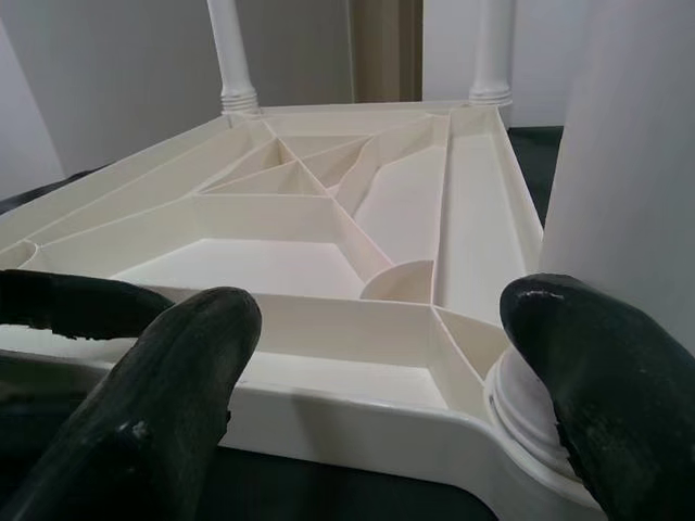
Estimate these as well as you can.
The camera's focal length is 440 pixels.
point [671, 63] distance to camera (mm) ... 65
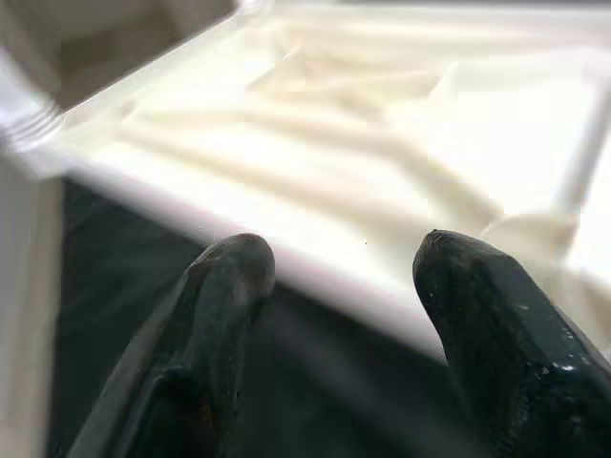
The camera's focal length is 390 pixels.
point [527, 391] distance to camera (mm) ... 57
